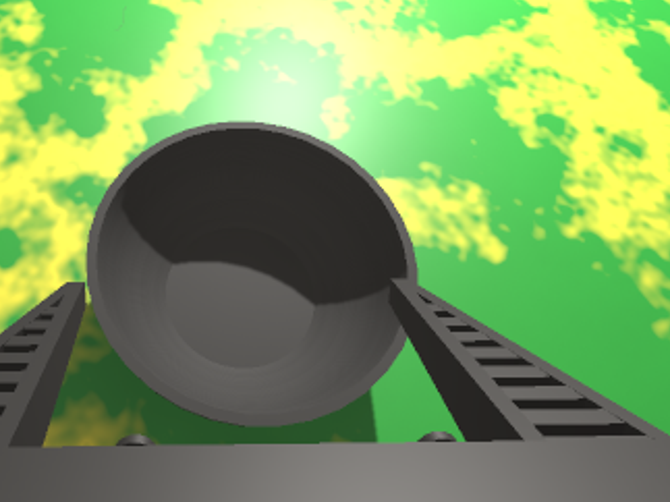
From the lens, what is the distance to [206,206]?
19.8 cm

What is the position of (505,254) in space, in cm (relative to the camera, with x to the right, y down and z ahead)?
(6.2, 0.0, 23.6)

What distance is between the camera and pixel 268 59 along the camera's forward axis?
251mm

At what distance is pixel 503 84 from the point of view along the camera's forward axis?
0.279m

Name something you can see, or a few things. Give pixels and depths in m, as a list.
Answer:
- bowl [249,272]: 0.198 m

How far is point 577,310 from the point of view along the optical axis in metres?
0.233

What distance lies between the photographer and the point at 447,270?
225 millimetres

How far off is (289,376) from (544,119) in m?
0.172

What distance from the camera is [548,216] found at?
0.249 meters

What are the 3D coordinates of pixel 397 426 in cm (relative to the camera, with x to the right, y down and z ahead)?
(1.8, 5.6, 19.4)

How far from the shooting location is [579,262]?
9.56 inches

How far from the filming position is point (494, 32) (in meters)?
0.294
